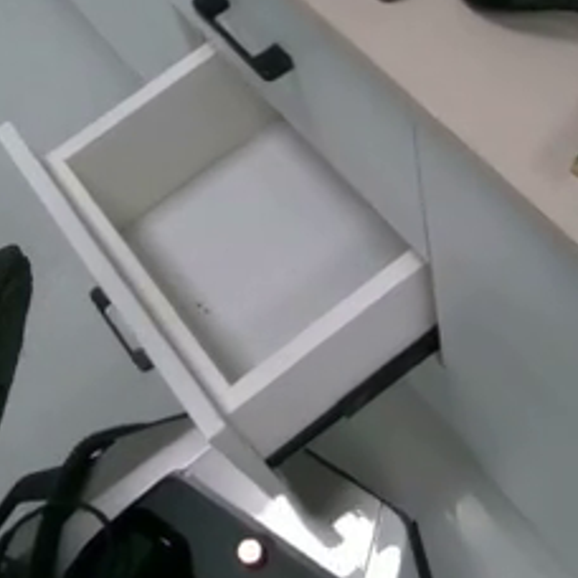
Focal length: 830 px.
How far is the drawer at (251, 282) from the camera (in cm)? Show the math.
True size ≈ 34.3 cm
Opposite edges: (97, 122), (354, 389)
Size in the image = sqrt((354 - 97)^2 + (389 - 122)^2) = 371 px
Distance = focal length * true size / size in the image = 830 * 34.3 / 371 = 76.7 cm
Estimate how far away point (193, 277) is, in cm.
84.9
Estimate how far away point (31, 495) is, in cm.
96.2
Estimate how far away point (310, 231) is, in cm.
83.2
